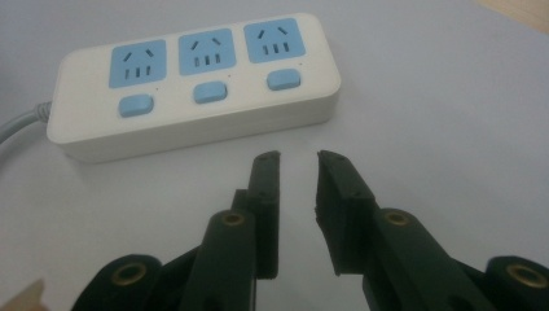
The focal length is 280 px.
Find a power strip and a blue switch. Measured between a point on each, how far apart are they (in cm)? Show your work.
Power strip: at (168, 92), depth ≈ 16.1 cm
Blue switch: at (136, 105), depth ≈ 15.5 cm
Offset in the image plane ≈ 1.8 cm
Depth offset = 16.1 − 15.5 = 0.6 cm
Straight-line distance = √(offset in the image plane² + depth offset²) = √(1.8² + 0.6²) = 1.9 cm
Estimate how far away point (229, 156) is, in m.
0.175
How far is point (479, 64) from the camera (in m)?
0.200
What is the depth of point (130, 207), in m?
0.163
